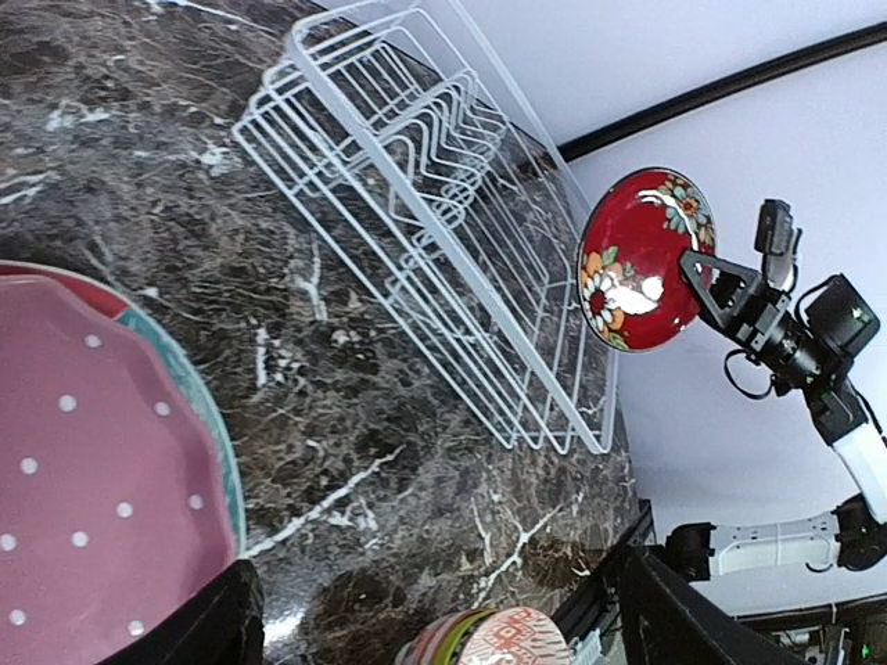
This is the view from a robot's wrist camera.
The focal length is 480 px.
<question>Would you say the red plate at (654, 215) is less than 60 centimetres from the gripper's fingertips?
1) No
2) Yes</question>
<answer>2</answer>
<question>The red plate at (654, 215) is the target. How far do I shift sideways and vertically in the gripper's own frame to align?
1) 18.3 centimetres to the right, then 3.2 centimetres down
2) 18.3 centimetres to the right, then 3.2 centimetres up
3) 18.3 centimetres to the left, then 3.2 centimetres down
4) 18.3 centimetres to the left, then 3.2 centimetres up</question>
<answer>2</answer>
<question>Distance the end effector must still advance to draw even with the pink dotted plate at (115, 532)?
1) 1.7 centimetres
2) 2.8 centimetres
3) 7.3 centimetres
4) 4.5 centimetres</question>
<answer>4</answer>
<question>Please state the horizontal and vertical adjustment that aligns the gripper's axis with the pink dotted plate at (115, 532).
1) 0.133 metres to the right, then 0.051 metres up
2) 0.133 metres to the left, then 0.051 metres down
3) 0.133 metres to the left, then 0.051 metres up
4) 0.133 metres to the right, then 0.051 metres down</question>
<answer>2</answer>
